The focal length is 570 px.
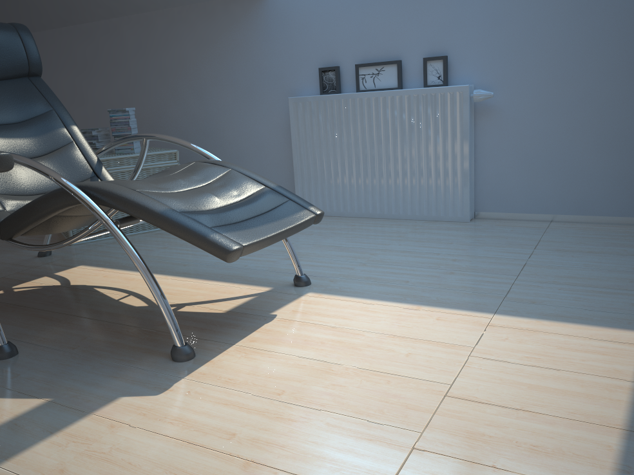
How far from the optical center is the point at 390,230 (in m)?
3.34

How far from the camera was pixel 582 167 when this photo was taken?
3.15m

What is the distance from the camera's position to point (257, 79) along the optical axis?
158 inches

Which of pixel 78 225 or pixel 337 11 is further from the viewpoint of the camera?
pixel 337 11

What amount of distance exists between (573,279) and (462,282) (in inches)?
17.2

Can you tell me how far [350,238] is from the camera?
322 centimetres

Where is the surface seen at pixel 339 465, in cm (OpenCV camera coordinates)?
(5, 49, 124)

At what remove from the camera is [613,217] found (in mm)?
3140

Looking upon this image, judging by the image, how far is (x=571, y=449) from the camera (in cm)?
124

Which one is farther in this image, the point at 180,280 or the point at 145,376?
the point at 180,280

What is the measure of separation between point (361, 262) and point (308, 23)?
1834 millimetres

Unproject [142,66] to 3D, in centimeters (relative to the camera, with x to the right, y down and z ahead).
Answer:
(-137, -135, 449)

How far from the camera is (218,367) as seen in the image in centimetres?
174

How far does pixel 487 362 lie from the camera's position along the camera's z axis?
166 cm

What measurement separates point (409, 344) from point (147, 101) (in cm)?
350

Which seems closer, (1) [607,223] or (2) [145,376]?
(2) [145,376]

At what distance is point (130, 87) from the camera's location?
460 cm

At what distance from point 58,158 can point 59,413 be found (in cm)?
152

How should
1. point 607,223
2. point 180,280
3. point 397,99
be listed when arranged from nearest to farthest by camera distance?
point 180,280 → point 607,223 → point 397,99

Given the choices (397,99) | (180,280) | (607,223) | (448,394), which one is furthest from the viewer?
(397,99)

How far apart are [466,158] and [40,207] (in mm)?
2282

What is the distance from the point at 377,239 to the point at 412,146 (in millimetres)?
682

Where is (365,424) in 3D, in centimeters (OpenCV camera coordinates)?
(12, 45, 139)
